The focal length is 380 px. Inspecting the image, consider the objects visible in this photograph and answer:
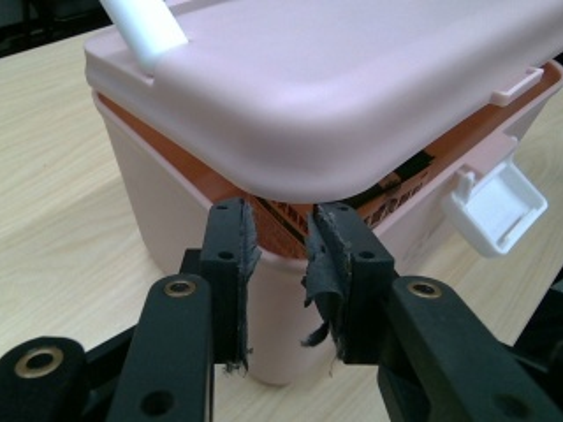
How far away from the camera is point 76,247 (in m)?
0.27

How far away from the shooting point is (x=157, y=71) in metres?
0.13

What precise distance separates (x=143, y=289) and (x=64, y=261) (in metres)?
0.06

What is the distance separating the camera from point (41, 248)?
261 mm

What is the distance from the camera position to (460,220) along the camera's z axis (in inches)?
6.78

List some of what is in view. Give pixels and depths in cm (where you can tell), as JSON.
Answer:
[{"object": "pink lid", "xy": [349, 80], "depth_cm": 10.6}, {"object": "white latch", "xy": [493, 206]}]

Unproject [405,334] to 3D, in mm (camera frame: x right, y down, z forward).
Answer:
(21, 21, 67)

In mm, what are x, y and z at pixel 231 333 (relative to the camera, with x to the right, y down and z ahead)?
(-10, 25, 76)

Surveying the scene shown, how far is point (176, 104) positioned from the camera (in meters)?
0.12

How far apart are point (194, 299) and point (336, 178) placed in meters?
0.05

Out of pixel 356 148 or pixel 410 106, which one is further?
pixel 410 106

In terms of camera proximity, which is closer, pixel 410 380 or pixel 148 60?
pixel 410 380

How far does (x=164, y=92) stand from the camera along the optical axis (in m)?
0.13

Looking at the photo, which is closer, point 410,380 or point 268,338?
point 410,380

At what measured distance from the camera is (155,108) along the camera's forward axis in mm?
139

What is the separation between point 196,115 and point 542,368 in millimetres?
99

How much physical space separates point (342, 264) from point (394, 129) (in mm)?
60

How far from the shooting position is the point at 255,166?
98 millimetres
